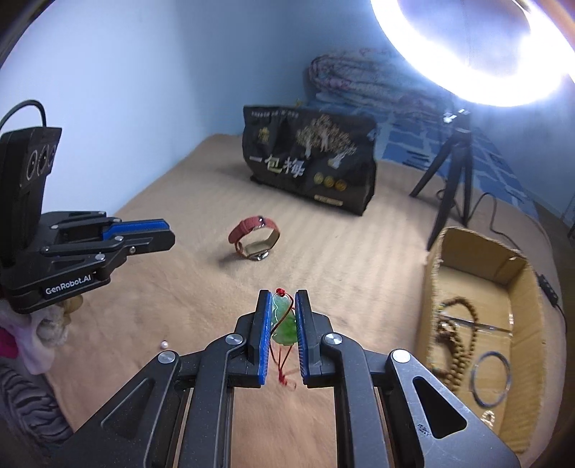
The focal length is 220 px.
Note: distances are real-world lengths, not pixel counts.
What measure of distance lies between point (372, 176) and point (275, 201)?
16.6 cm

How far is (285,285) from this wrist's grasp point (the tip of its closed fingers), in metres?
0.130

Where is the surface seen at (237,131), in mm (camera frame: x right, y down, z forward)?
(-159, -371, 689)

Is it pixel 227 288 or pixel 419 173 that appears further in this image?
pixel 419 173

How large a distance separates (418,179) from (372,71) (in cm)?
71.0

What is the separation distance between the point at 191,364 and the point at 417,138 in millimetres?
810

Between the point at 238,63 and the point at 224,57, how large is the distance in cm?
6.9

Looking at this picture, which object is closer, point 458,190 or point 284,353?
point 284,353

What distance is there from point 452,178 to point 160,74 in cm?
63.9

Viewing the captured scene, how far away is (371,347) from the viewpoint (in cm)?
19.3

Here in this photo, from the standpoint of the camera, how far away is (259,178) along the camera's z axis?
0.411m

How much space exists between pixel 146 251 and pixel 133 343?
167 mm

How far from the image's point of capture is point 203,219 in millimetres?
357

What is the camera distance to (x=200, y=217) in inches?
14.19

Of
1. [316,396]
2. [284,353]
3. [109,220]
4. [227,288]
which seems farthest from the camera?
[227,288]

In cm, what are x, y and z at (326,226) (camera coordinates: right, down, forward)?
(6.3, -1.9, 32.0)

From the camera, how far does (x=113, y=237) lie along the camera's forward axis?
12.6 centimetres

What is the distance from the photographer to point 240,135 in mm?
587

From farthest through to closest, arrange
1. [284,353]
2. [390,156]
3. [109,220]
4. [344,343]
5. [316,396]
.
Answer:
[390,156], [284,353], [316,396], [109,220], [344,343]

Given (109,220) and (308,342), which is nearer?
(308,342)

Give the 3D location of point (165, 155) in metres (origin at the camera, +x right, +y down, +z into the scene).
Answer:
(-0.310, -0.221, 0.494)

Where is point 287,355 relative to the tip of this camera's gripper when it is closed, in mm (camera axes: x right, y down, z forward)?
(3, 79, 68)

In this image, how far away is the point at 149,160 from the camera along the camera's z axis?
0.456 meters

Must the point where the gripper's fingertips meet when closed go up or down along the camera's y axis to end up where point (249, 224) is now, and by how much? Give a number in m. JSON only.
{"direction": "up", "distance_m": 0.054}

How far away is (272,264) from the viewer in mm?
282

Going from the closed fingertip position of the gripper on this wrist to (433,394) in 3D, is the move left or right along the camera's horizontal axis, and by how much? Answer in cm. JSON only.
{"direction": "right", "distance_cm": 4.6}

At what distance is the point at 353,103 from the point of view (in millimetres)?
868
